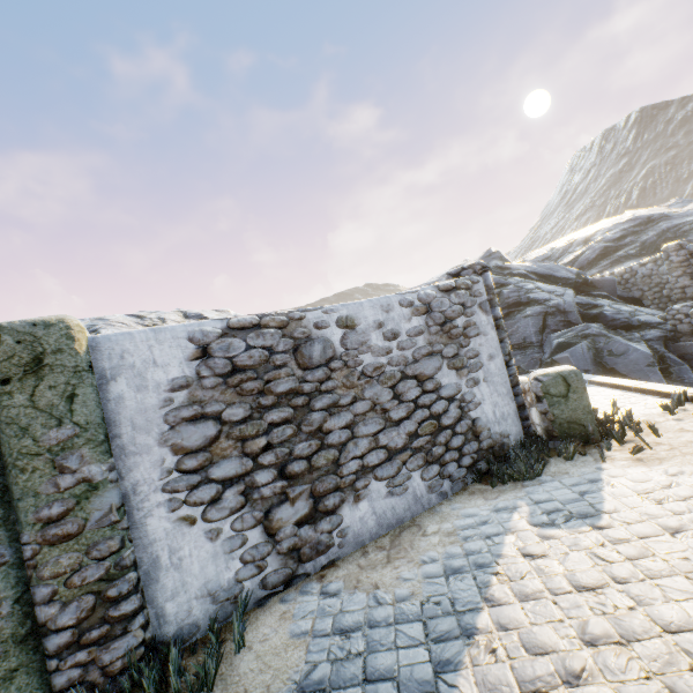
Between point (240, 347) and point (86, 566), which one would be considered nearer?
point (86, 566)

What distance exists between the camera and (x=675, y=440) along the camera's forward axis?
5.18 m

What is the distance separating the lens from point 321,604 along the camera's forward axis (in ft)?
11.6

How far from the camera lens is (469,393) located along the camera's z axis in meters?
5.64

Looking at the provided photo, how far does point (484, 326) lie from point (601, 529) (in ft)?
10.4

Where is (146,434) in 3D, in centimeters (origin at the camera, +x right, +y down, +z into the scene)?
(-192, 85, 352)

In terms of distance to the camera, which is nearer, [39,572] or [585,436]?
[39,572]

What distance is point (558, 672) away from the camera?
2.35 metres

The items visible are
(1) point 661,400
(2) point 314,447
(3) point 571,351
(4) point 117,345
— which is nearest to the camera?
(4) point 117,345

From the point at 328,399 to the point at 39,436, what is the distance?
9.03 feet

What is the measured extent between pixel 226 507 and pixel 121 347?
1908 millimetres

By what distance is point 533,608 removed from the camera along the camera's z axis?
2901 mm

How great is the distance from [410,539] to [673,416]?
5000 millimetres

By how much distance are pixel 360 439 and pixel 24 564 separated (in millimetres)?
3305

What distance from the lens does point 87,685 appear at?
2.95 meters

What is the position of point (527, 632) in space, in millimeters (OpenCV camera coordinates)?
(1296, 2056, 2696)

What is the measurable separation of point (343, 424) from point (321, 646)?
2.13 metres

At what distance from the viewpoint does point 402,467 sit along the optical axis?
486 centimetres

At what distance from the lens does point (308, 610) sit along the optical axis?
3509mm

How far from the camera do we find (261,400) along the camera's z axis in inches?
162

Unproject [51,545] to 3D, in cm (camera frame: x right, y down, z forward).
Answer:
(-239, 161, 297)

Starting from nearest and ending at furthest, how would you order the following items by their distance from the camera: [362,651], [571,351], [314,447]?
[362,651] < [314,447] < [571,351]
